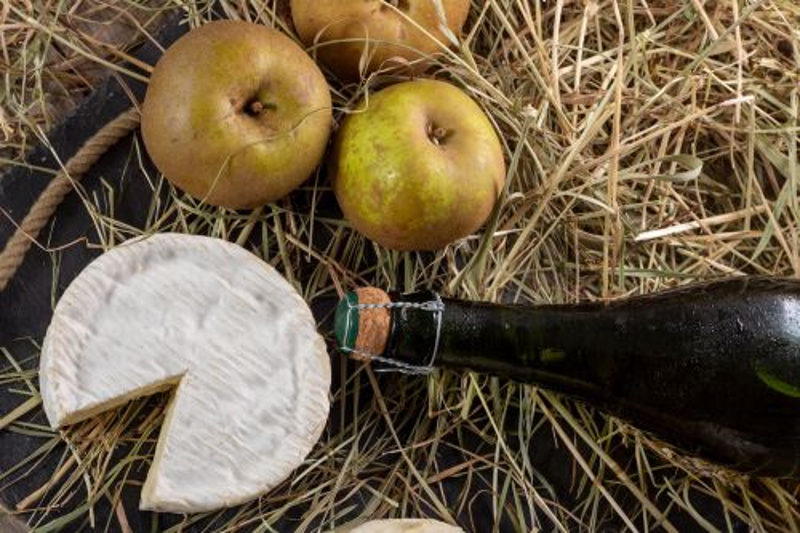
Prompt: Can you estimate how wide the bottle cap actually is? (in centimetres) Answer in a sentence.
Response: My estimate is 2.8cm.

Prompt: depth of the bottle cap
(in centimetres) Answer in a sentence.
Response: The depth is 58.0cm.

